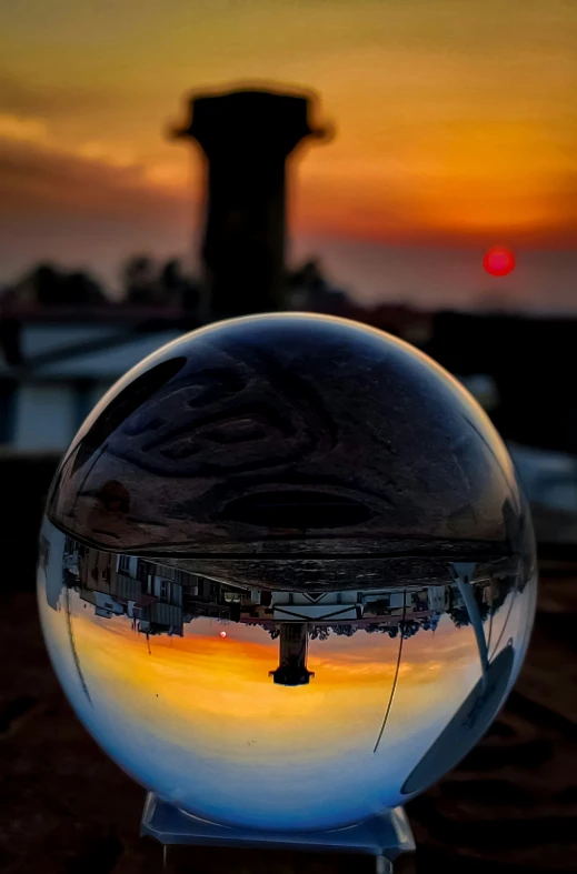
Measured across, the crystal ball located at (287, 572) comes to 8.0 cm.
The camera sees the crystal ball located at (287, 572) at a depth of 20.2 cm.
